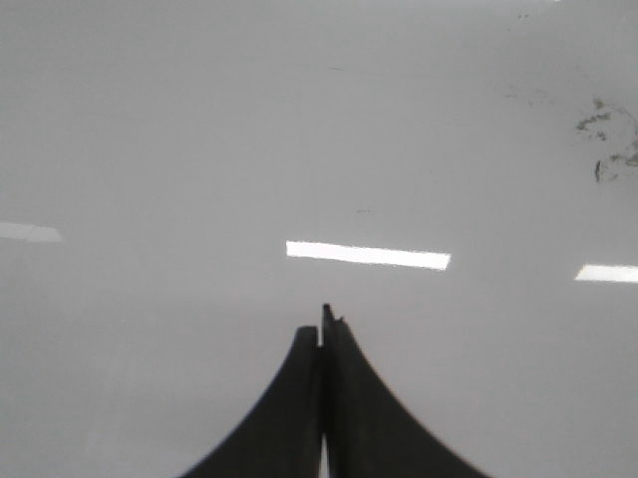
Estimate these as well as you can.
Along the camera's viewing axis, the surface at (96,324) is 326 millimetres out.
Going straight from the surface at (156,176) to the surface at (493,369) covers 257 millimetres.
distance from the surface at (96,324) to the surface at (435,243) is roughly 230 millimetres
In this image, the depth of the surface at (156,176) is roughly 339 millimetres.
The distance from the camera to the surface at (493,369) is 312 millimetres.
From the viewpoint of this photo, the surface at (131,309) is 327 millimetres away.
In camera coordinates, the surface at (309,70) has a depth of 350 millimetres.
